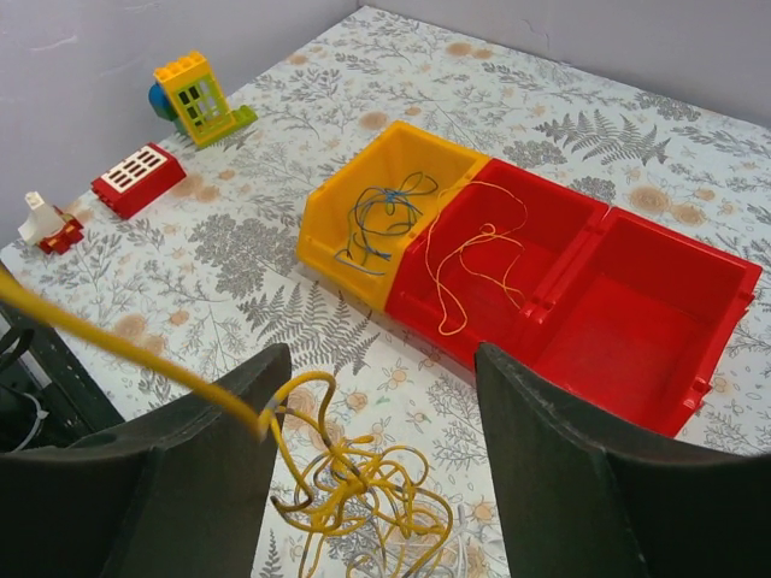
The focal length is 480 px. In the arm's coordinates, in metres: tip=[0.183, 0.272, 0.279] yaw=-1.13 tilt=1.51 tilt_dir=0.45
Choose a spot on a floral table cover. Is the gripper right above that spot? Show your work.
Floral table cover: pixel (199, 279)
Spot straight below the gripper: (434, 521)
Error right in the picture ~ -0.247 m
Error up in the picture ~ 0.252 m
Picture right, in the arm's axes = (cos(yaw), sin(yaw)) = (cos(-1.13), sin(-1.13)) = (0.427, -0.904)
Picture up, in the arm's axes = (-sin(yaw), cos(yaw)) = (0.904, 0.427)
Move = error right * picture right + error up * picture up = -0.247 * (0.427, -0.904) + 0.252 * (0.904, 0.427) = (0.122, 0.331) m
New position = tip + move = (0.183, 0.272) + (0.122, 0.331) = (0.305, 0.603) m
Length of the move = sqrt(0.122**2 + 0.331**2) = 0.353 m
Lined up (within 0.02 m)? 0.353 >= 0.02, so no
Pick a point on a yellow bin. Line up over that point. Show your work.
Yellow bin: pixel (405, 151)
Spot straight below the gripper: (434, 521)
Error right in the picture ~ -0.007 m
Error up in the picture ~ 0.364 m
Picture right, in the arm's axes = (cos(yaw), sin(yaw)) = (cos(-1.13), sin(-1.13)) = (0.427, -0.904)
Picture up, in the arm's axes = (-sin(yaw), cos(yaw)) = (0.904, 0.427)
Move = error right * picture right + error up * picture up = -0.007 * (0.427, -0.904) + 0.364 * (0.904, 0.427) = (0.326, 0.162) m
New position = tip + move = (0.183, 0.272) + (0.326, 0.162) = (0.509, 0.434) m
Length of the move = sqrt(0.326**2 + 0.162**2) = 0.364 m
Lined up before moving (within 0.02 m)? 0.364 >= 0.02, so no
